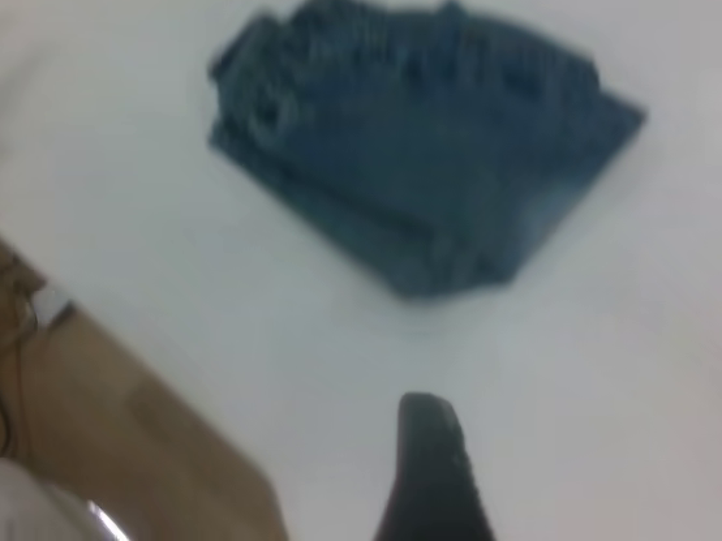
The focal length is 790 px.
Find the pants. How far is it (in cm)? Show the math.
Pixel: (422, 149)
Edges: (289, 14), (556, 226)
Size in the image = sqrt((556 - 289)**2 + (226 - 14)**2) = 341 px
Real size ~ 26.4 cm
Distance from the camera = focal length * real size / size in the image = 790 * 26.4 / 341 = 61.2 cm
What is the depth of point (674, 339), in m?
0.53
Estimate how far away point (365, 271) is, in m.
0.56
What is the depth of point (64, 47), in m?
0.66
